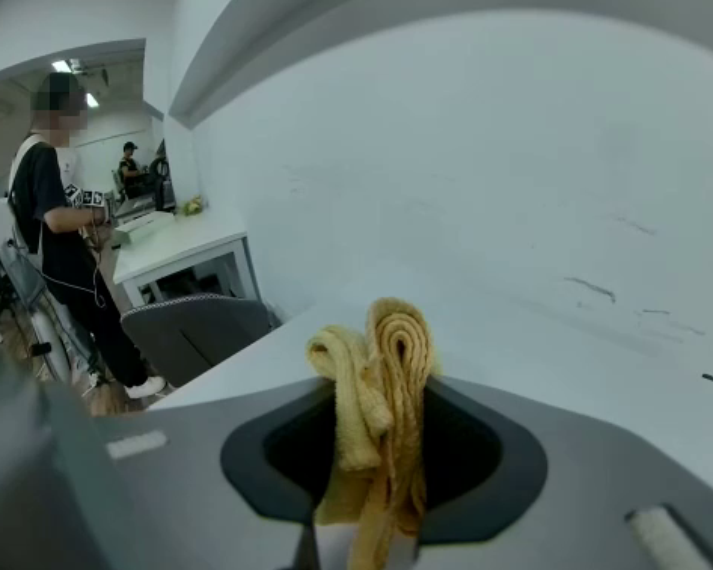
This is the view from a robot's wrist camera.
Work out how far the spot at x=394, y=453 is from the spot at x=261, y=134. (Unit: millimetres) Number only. 849
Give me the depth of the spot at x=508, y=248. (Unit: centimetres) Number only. 27.6
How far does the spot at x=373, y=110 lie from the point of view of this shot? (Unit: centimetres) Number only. 34.2
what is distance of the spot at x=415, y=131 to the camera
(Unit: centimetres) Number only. 30.7
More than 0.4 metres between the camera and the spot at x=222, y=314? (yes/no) yes
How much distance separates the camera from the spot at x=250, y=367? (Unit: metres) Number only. 0.155
